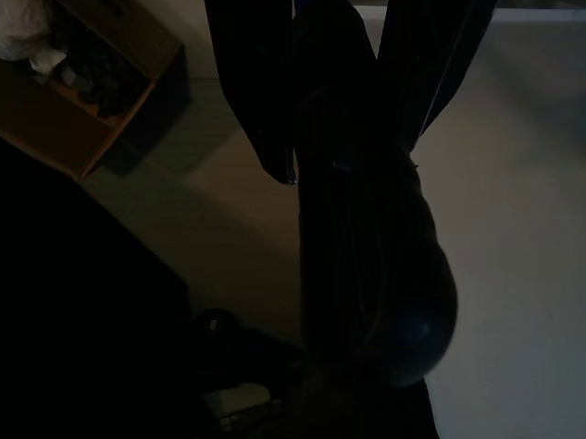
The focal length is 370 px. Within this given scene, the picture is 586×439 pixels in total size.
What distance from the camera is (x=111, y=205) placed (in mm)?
892

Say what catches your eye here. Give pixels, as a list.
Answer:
- shaft (354, 200)

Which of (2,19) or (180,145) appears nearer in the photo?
(2,19)

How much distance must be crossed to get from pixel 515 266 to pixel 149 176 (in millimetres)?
784

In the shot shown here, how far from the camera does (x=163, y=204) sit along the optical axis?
892 millimetres

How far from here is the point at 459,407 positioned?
17.3cm

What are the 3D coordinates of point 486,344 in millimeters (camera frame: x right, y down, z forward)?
(106, 69, 197)

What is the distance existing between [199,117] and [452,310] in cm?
77.1

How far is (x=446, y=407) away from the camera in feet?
0.566

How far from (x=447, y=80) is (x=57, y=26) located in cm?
69.5

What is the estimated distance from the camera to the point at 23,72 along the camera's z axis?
64.0cm

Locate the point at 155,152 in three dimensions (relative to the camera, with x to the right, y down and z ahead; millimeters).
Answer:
(-306, -148, 806)

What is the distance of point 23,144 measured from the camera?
594mm

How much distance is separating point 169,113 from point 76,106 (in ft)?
0.567

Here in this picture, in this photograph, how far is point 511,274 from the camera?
23.0 centimetres

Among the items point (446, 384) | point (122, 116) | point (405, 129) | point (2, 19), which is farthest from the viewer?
point (122, 116)

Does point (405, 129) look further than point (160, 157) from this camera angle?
No

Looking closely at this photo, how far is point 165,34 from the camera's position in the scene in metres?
0.630
